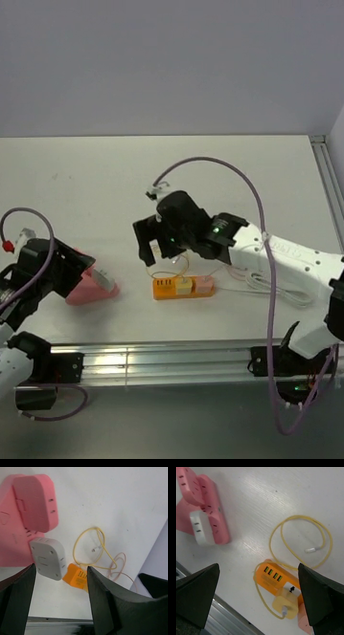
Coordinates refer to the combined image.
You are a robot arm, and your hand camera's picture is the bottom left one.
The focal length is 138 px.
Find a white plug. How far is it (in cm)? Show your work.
Position in the image: (47, 558)
Edges: (44, 538), (55, 580)
Apparent size = sqrt((55 - 44)**2 + (580 - 538)**2) = 43 px
Actual size ~ 6.7 cm
Depth = focal length * actual size / apparent size = 138 * 6.7 / 43 = 21.5 cm
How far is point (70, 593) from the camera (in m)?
0.391
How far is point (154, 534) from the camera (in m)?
0.705
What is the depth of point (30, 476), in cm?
15.5
